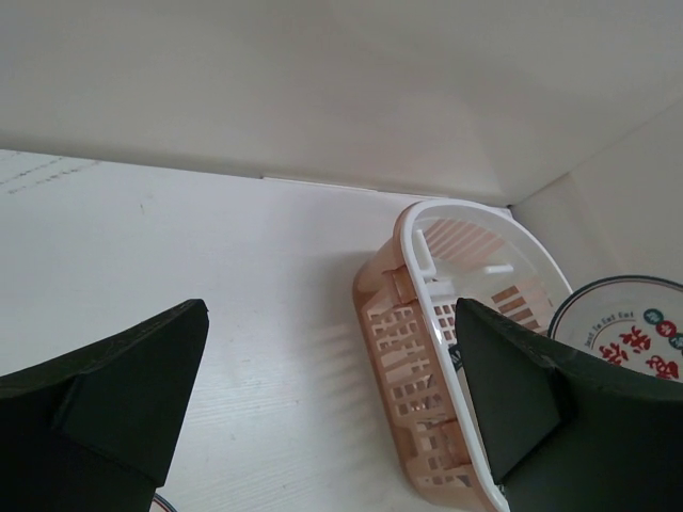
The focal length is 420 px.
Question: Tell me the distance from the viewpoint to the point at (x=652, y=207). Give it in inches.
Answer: 31.0 inches

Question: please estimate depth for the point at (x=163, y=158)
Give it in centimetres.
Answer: 55.4 centimetres

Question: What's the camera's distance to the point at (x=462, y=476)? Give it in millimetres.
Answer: 435 millimetres

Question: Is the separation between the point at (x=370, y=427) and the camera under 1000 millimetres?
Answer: yep

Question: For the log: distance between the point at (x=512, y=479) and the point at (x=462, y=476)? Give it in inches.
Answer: 15.3 inches

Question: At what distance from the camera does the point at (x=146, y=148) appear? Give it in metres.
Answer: 0.534 metres

